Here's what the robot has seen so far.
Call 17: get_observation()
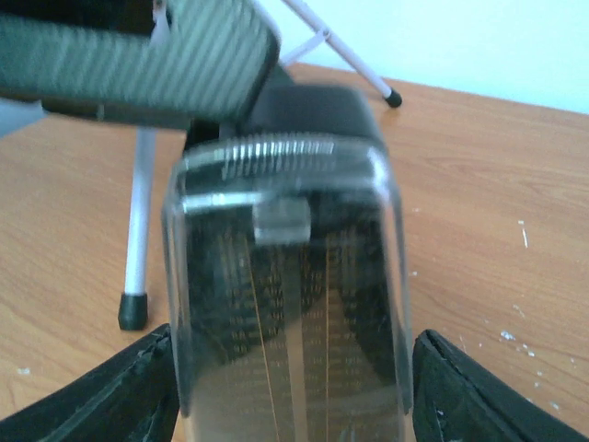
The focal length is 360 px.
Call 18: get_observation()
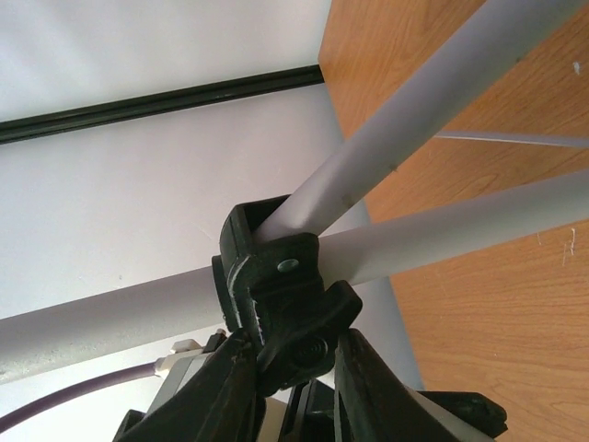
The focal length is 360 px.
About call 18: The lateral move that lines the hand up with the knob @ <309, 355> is 0.2 centimeters to the right.
